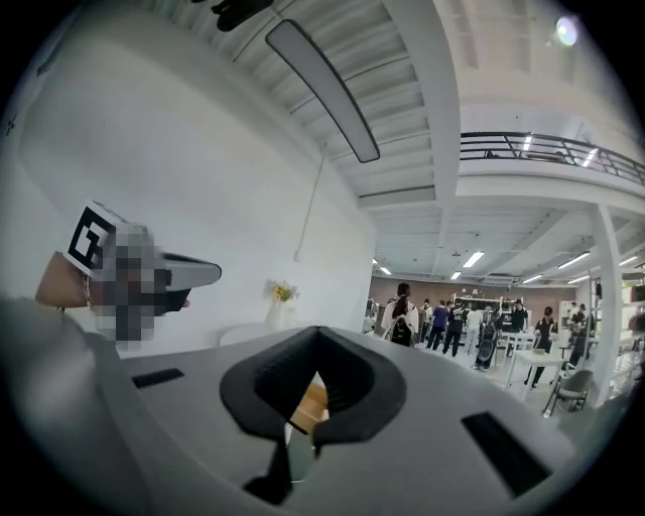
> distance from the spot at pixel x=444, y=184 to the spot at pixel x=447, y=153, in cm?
I'd say 47 cm.
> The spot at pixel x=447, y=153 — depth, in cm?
Its depth is about 100 cm.
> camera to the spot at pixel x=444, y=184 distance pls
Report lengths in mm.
1375 mm.
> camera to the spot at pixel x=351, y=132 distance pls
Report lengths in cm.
Looks like 99 cm.
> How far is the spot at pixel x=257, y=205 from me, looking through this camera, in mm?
It's roughly 1038 mm from the lens.
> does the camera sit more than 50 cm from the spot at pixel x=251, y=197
Yep.
